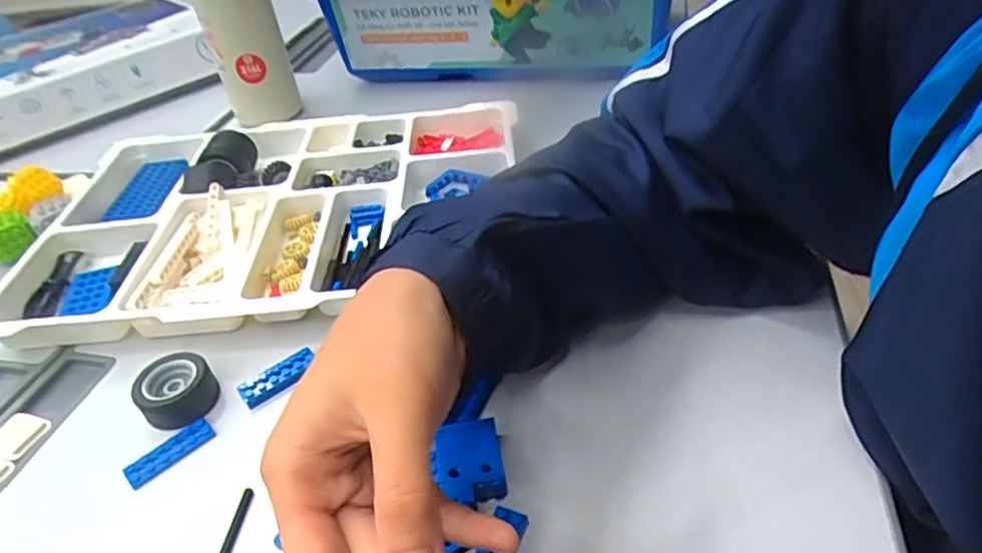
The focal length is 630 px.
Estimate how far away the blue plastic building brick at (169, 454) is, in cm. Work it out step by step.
Opposite edges: (127, 481), (211, 424)
True size ≈ 5.7 cm
Apparent size = √((211 − 127)² + (481 − 424)²) = 102 px
Depth = focal length × true size / apparent size = 630 × 5.7 / 102 = 35.2 cm
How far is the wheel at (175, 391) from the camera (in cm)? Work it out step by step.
Opposite edges: (140, 411), (211, 369)
True size ≈ 4.9 cm
Apparent size = √((211 − 140)² + (411 − 369)²) = 82 px
Depth = focal length × true size / apparent size = 630 × 4.9 / 82 = 37.6 cm
